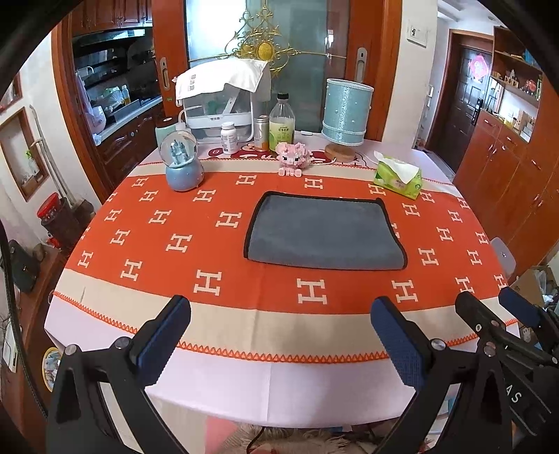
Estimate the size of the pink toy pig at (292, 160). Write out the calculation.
Real span ≈ 8.6 cm
Endpoints: (292, 176), (293, 143)
Span in the image = sqrt((293 - 292)^2 + (176 - 143)^2) = 33 px
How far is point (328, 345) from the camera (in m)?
0.28
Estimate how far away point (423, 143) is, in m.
2.55
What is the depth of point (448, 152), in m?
2.21
